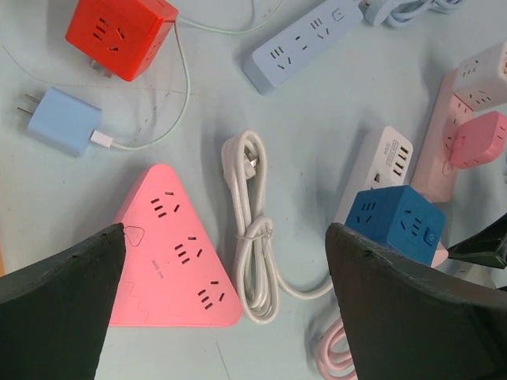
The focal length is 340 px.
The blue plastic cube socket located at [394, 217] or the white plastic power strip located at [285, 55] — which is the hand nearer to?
Of the two candidates, the blue plastic cube socket located at [394, 217] and the white plastic power strip located at [285, 55], the one nearest the TCP is the blue plastic cube socket.
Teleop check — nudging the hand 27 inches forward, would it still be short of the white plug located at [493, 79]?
no
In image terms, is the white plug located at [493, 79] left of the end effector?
no
